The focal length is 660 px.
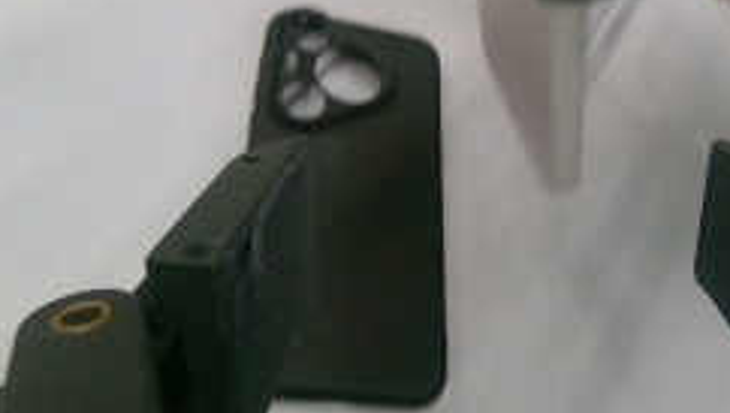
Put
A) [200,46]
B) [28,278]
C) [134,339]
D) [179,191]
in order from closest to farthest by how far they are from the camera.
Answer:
[134,339]
[28,278]
[179,191]
[200,46]

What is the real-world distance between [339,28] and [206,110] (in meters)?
0.068

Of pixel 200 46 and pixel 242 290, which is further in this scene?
pixel 200 46

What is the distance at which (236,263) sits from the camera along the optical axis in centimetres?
7.6

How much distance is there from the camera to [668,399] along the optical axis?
252mm

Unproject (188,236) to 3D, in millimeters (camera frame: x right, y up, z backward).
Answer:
(-20, -3, -78)

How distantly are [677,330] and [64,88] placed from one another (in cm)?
26.3

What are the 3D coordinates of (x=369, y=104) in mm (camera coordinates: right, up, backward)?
(3, 42, -269)

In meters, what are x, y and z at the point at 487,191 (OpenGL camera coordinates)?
(0.053, 0.007, -0.279)

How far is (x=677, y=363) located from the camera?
26.1 centimetres

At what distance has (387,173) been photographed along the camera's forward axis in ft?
0.848

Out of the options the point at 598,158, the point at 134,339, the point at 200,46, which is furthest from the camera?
the point at 598,158

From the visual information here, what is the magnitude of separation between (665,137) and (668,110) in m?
0.020

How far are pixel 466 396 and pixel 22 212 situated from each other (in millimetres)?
164

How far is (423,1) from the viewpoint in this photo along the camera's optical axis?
32.4 cm

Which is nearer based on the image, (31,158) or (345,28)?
(31,158)

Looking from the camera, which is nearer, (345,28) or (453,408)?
(453,408)

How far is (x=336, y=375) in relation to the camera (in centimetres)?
21.9

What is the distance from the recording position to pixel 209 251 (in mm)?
74

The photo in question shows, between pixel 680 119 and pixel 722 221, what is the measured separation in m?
0.254

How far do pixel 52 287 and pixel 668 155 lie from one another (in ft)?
0.894

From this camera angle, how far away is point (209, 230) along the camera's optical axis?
0.079 m

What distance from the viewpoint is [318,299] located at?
0.230 meters
